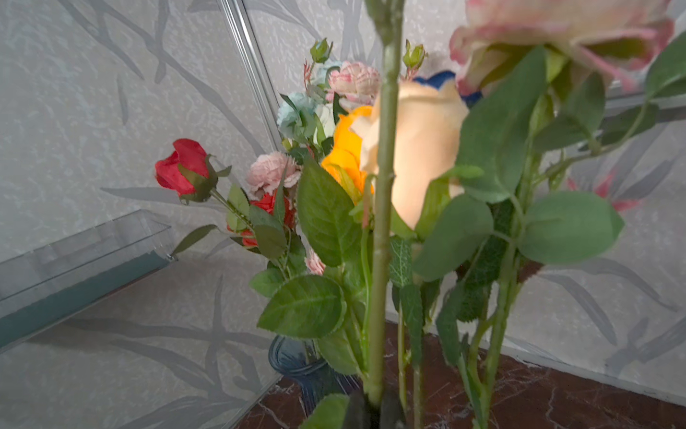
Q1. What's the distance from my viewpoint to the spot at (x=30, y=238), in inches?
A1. roughly 19.9 inches

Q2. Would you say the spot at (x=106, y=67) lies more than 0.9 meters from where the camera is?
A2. no

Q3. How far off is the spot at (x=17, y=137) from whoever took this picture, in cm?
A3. roughly 49.5 centimeters

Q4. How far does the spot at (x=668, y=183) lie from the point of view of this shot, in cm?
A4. roughly 33.7 centimeters

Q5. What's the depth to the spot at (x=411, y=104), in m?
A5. roughly 0.115 meters

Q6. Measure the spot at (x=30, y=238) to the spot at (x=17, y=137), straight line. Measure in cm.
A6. roughly 13.4 centimeters

